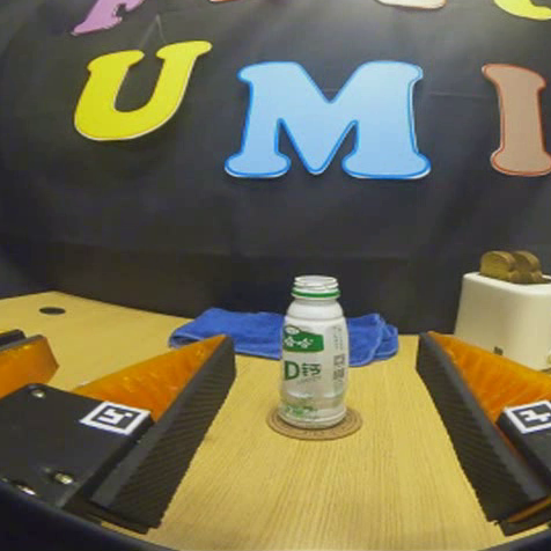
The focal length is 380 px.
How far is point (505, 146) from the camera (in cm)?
59.5
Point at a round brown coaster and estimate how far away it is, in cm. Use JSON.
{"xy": [352, 421], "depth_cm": 32.3}
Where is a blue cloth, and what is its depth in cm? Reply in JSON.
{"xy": [255, 329], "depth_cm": 58.8}
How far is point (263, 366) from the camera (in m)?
0.465
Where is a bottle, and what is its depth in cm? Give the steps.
Position in the image: (316, 335)
Opposite edges: (281, 351), (348, 353)
Size in the image = sqrt((348 - 281)**2 + (353 - 351)**2) = 67 px
Actual size ~ 5.7 cm
Depth = focal length * actual size / size in the image = 380 * 5.7 / 67 = 32.3 cm
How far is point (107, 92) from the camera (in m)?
0.718
